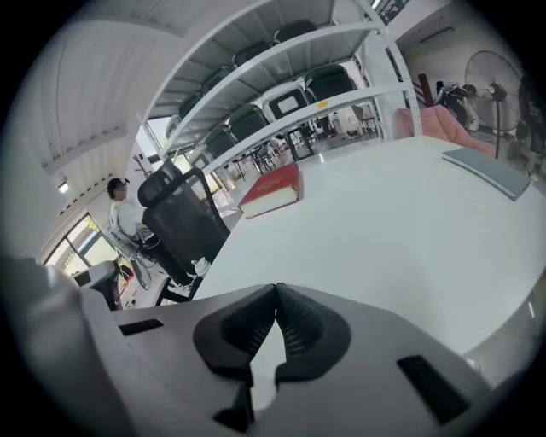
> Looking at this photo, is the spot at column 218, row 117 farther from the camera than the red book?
yes
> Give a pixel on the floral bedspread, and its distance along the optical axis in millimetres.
I don't see the floral bedspread anywhere in the frame.
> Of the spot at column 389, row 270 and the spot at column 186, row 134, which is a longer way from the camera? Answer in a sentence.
Out of the spot at column 389, row 270 and the spot at column 186, row 134, the one further from the camera is the spot at column 186, row 134.
